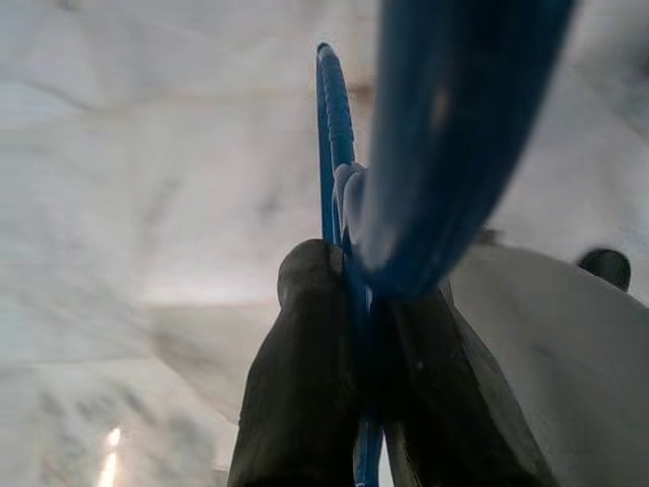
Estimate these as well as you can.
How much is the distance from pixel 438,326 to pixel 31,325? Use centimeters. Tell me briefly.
The direct distance between pixel 438,326 and pixel 31,325 works out to 93.3 cm.
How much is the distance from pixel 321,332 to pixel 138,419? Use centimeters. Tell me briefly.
The direct distance between pixel 321,332 and pixel 138,419 works out to 78.0 cm.
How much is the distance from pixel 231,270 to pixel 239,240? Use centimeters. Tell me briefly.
The direct distance between pixel 231,270 and pixel 239,240 works out to 4.9 cm.
